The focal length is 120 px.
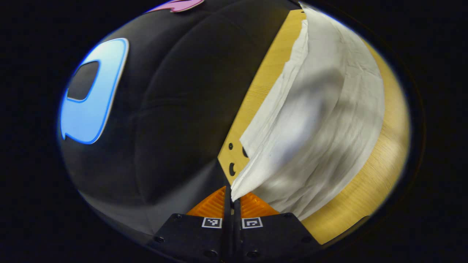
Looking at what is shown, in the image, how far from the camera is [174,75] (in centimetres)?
21.0

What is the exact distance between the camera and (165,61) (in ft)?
0.58

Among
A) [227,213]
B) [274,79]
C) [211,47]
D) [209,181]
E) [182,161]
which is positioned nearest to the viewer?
[227,213]

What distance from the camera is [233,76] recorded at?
306 millimetres

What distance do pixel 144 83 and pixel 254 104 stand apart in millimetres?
309

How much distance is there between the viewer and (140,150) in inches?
9.58

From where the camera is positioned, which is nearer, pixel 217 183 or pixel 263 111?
pixel 263 111

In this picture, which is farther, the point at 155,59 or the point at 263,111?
the point at 263,111

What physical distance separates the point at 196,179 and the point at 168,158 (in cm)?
16.8

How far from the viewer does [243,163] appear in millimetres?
339

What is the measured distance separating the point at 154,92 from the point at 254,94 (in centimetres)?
29.0

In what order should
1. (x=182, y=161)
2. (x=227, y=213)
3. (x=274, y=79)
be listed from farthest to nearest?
1. (x=182, y=161)
2. (x=274, y=79)
3. (x=227, y=213)

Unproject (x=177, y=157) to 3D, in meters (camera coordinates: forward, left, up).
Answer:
(0.339, 0.180, -0.087)

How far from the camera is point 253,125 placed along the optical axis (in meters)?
0.33

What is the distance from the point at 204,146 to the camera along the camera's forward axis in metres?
0.39

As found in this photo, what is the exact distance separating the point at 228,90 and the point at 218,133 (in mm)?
166

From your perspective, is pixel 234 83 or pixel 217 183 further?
pixel 217 183

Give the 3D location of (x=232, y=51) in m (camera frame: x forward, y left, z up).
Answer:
(0.250, 0.003, 0.261)

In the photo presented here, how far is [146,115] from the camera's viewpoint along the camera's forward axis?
218 millimetres

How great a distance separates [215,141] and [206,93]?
0.20 metres

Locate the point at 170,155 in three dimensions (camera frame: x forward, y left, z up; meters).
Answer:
(0.317, 0.193, -0.075)

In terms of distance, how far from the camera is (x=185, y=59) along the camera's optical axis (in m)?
0.20

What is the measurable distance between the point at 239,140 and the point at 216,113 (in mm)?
122
